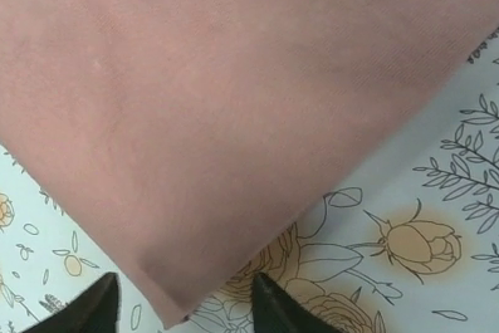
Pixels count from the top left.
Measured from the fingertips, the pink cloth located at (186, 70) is 6.3 cm away.
